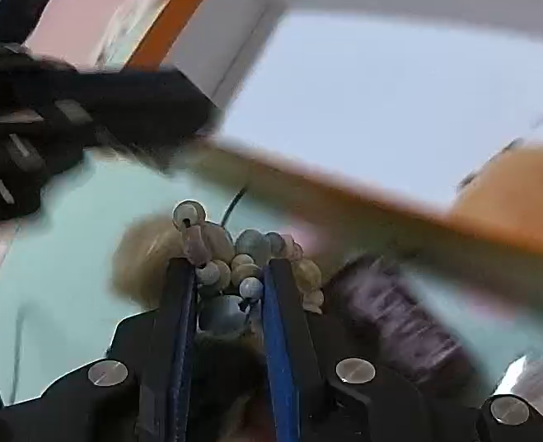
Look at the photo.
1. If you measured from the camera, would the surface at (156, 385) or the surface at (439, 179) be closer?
the surface at (156, 385)
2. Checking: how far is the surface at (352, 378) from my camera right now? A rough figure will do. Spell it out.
eight centimetres
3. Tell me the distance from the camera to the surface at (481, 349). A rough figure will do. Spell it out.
eighteen centimetres
